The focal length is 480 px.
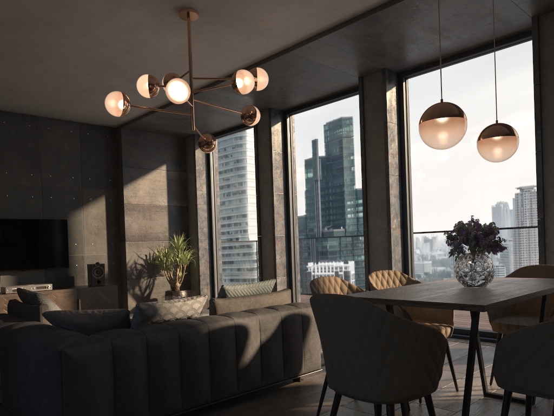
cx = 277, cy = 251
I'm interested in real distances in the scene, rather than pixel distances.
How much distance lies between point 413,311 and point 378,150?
255 cm

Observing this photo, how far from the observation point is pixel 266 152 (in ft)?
22.6

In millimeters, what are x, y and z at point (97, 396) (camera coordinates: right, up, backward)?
(-923, -745, -2458)

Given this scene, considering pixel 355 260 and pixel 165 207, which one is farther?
pixel 165 207

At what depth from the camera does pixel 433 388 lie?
2063 mm

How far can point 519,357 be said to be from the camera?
6.44ft

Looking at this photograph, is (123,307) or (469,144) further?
(123,307)

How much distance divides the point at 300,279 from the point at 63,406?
15.5ft

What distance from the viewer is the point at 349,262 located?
6.22 meters

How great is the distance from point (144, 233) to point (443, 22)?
17.7ft

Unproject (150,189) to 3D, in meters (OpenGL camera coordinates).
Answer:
(-2.10, 1.03, -7.94)

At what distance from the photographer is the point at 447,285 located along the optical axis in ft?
9.53

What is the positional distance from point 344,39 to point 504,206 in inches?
89.6

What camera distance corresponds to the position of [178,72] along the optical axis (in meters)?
5.42

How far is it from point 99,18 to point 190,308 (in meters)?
2.75

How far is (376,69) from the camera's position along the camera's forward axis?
543 cm

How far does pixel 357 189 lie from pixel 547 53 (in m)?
2.50

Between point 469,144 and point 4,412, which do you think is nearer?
point 4,412

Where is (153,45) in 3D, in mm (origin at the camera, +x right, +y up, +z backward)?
(-1213, 2025, -4689)

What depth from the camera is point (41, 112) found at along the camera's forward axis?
679 centimetres

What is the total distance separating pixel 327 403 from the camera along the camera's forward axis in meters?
3.14

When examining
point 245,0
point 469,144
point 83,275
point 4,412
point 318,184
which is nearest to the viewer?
point 4,412

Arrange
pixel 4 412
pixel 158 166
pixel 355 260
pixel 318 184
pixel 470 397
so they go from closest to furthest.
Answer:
1. pixel 470 397
2. pixel 4 412
3. pixel 355 260
4. pixel 318 184
5. pixel 158 166
